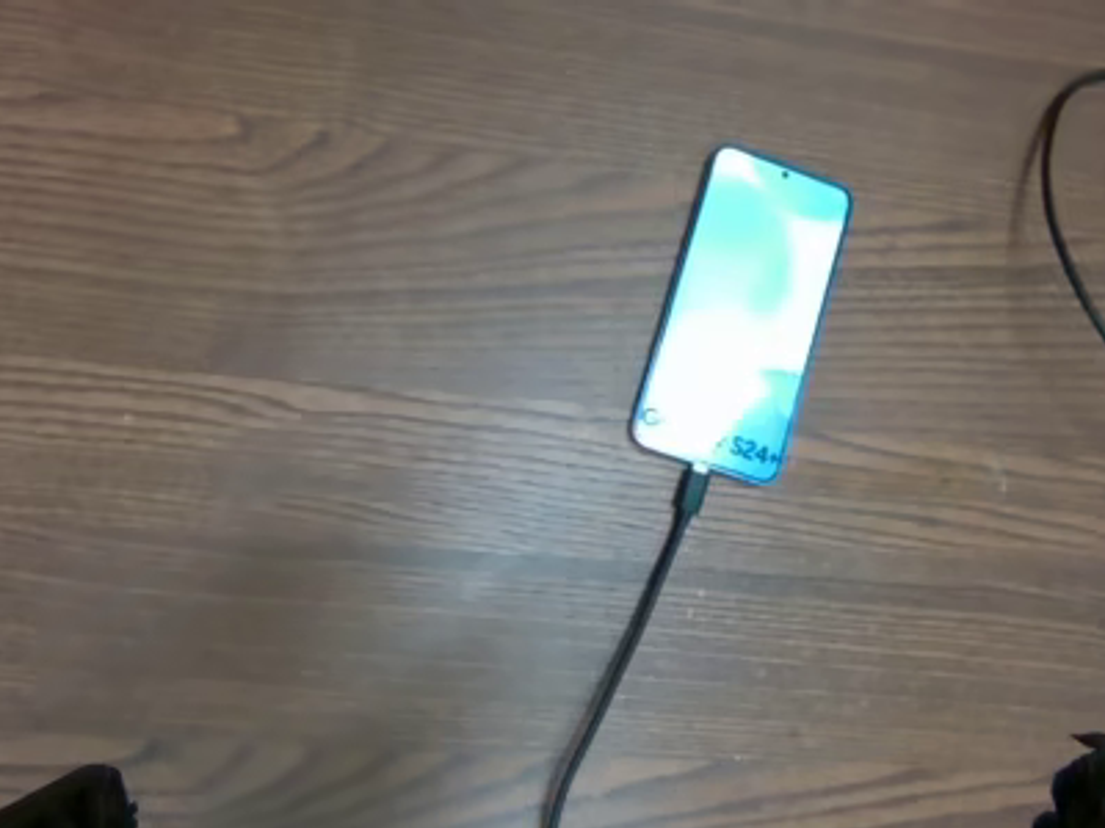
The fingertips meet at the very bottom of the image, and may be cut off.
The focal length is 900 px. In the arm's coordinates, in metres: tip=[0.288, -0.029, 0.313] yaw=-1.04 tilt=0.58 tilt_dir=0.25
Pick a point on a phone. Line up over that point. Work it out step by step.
Phone: at (722, 387)
Going straight down, the gripper lands at: (439, 638)
Gap right in the image ≈ 0.132 m
Gap up in the image ≈ 0.121 m
Image right, in the arm's axes = (cos(yaw), sin(yaw)) = (cos(-1.04), sin(-1.04)) = (0.506, -0.862)
Image up, in the arm's axes = (-sin(yaw), cos(yaw)) = (0.862, 0.506)
Move = gap right × image right + gap up × image up = 0.132 × (0.506, -0.862) + 0.121 × (0.862, 0.506) = (0.171, -0.053) m
Target = tip + move = (0.288, -0.029) + (0.171, -0.053) = (0.459, -0.082) m
Length of the move = √(0.171² + (-0.053)²) = 0.179 m
Lined up already (within 0.02 m)? 0.179 ≥ 0.02, so no
